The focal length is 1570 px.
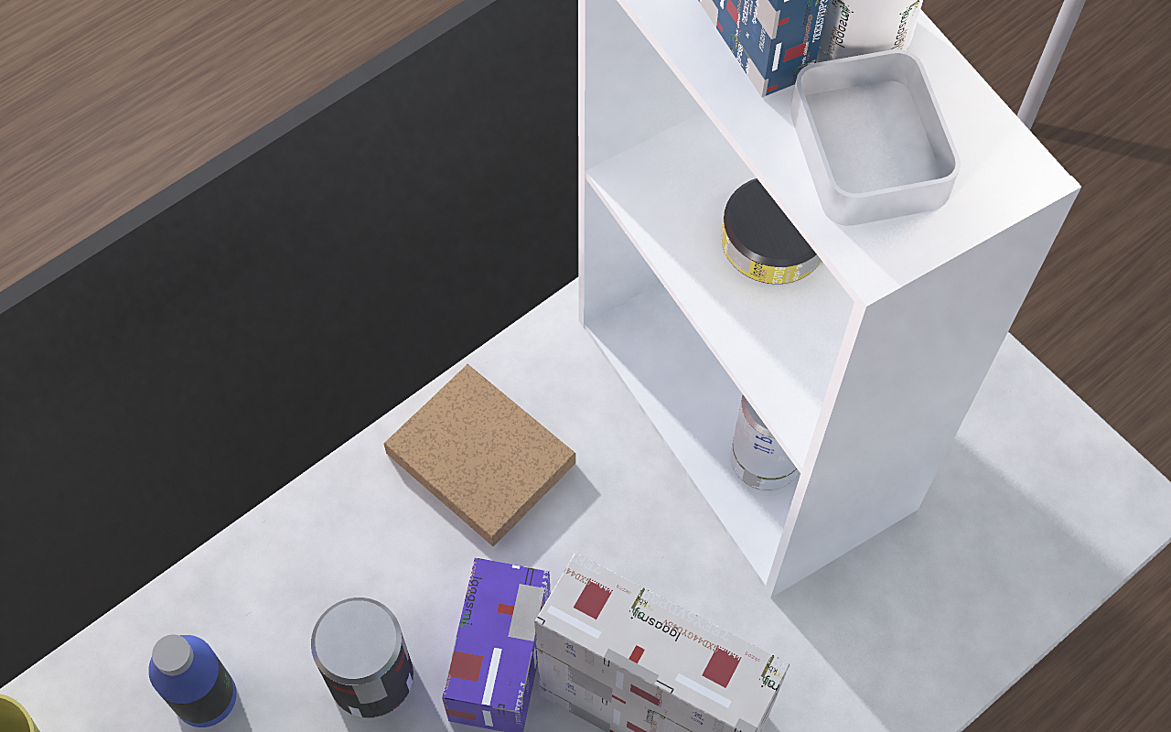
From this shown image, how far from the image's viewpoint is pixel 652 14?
3.416ft

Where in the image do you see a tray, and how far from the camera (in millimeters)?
(874, 137), 992 millimeters

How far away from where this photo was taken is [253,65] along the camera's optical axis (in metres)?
2.593

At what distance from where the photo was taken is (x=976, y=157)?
0.989 meters

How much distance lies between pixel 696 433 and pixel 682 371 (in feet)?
0.218

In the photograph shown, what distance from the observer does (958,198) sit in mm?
976

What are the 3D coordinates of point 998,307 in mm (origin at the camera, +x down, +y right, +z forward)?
(-40, 285, 1087)

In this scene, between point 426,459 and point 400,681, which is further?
point 426,459

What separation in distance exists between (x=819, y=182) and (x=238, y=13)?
1888 millimetres

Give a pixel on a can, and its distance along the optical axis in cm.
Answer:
(362, 657), 127.4 cm

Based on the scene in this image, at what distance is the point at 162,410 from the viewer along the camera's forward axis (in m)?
1.704

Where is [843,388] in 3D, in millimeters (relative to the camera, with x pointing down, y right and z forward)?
(15, 171, 1042)

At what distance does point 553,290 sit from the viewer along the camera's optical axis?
215.9 centimetres

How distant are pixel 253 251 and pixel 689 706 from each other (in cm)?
70.6

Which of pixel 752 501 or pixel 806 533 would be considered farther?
pixel 752 501

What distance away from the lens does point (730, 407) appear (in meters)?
1.489

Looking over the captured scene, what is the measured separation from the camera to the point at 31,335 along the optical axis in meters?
1.456

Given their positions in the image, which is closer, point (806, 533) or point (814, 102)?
point (814, 102)

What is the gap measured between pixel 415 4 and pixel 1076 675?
149.5 cm
